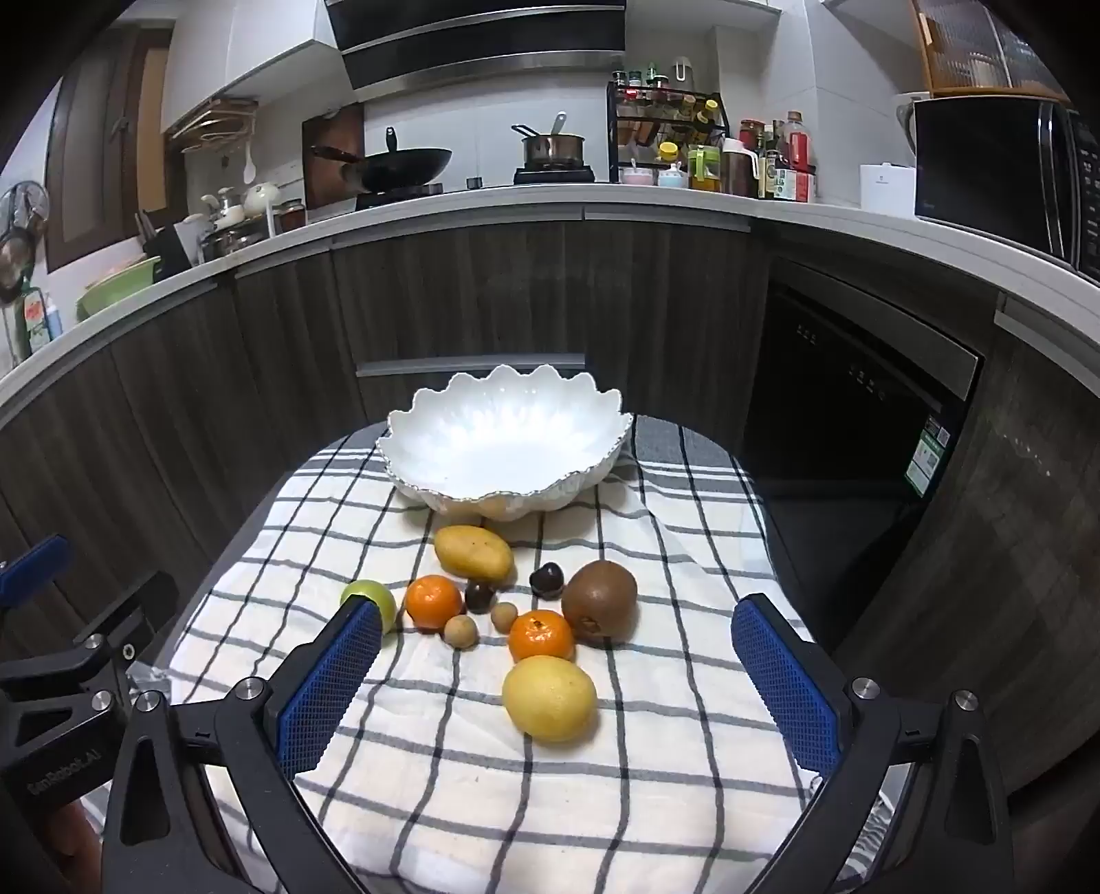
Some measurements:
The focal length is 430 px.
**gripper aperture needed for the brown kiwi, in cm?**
5.5 centimetres.

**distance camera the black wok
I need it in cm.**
83.0 centimetres.

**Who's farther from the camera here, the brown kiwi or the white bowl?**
The white bowl.

